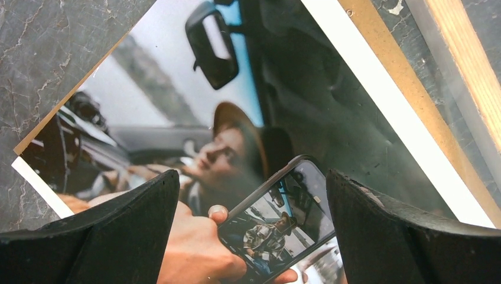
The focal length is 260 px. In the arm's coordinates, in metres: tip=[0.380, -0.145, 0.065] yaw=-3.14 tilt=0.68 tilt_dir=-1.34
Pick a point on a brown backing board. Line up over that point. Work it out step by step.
Brown backing board: at (384, 53)
Spot straight below the gripper: (263, 152)
Gap right in the image: about 0.079 m
Gap up in the image: about 0.070 m
Image right, in the arm's axes = (cos(yaw), sin(yaw)) = (cos(-3.14), sin(-3.14)) = (-1.000, -0.002)
Image up, in the arm's axes = (-sin(yaw), cos(yaw)) = (0.002, -1.000)
Move = gap right * image right + gap up * image up = 0.079 * (-1.000, -0.002) + 0.070 * (0.002, -1.000) = (-0.079, -0.070) m
Goal = tip + move = (0.380, -0.145) + (-0.079, -0.070) = (0.301, -0.215) m
Distance to move = sqrt((-0.079)^2 + (-0.070)^2) = 0.106 m
Already lined up (within 0.02 m)? 0.106 >= 0.02, so no
